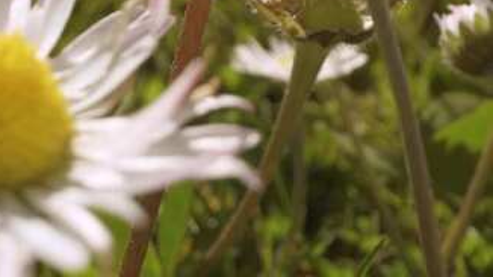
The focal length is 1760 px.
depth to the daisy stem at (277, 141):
13.4 cm
